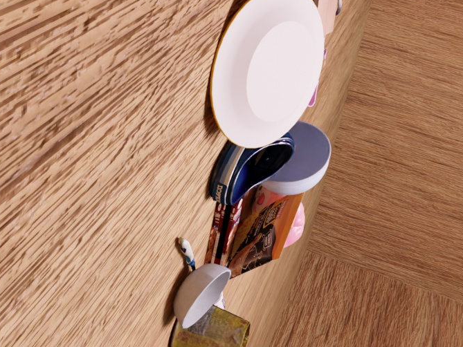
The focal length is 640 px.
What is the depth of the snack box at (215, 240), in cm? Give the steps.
Endpoints: (239, 200), (225, 265)
Actual span ~ 11.3 cm
Apparent span = sqrt((239 - 225)**2 + (265 - 200)**2) = 66 px
Depth = focal length * actual span / apparent span = 640 * 11.3 / 66 = 109.6 cm
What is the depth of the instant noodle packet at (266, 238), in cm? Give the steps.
Endpoints: (274, 193), (231, 278)
Actual span ~ 17.3 cm
Apparent span = sqrt((274 - 231)**2 + (278 - 193)**2) = 95 px
Depth = focal length * actual span / apparent span = 640 * 17.3 / 95 = 116.5 cm
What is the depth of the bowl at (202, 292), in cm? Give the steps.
Endpoints: (229, 269), (177, 321)
Actual span ~ 11.1 cm
Apparent span = sqrt((229 - 177)**2 + (321 - 269)**2) = 74 px
Depth = focal length * actual span / apparent span = 640 * 11.1 / 74 = 96.0 cm
